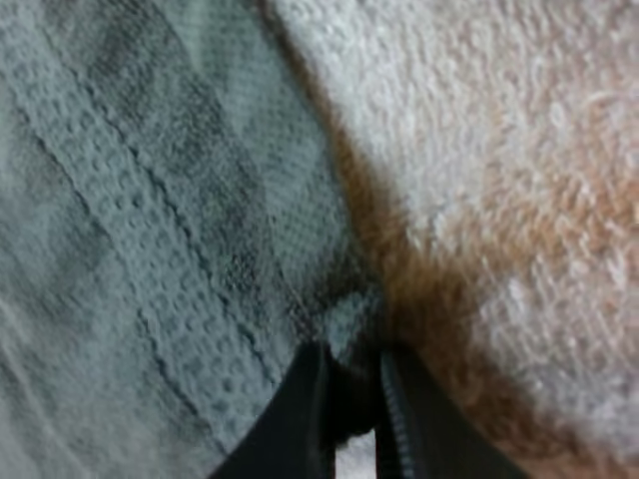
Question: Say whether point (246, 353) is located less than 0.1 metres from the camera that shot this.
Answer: No.

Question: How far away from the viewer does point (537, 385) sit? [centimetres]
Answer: Around 11.3 centimetres.

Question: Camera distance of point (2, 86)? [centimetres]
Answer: Around 16.2 centimetres.

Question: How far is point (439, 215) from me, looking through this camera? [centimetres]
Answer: Around 11.4 centimetres.

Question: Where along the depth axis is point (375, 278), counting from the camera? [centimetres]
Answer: Around 11.5 centimetres.

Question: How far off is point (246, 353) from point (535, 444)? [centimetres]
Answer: Around 6.2 centimetres.

